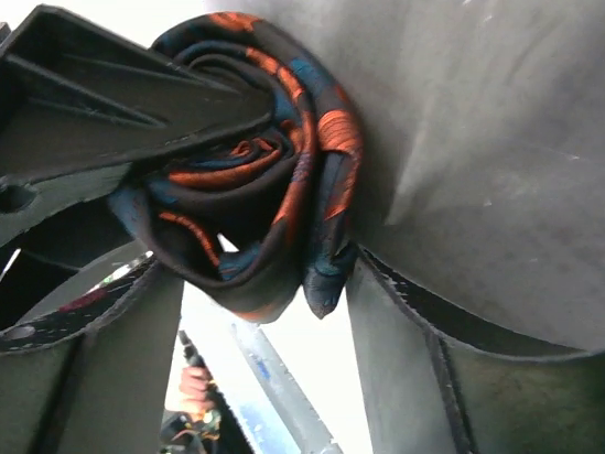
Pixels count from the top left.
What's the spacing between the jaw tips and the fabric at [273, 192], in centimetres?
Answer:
about 3.5 centimetres
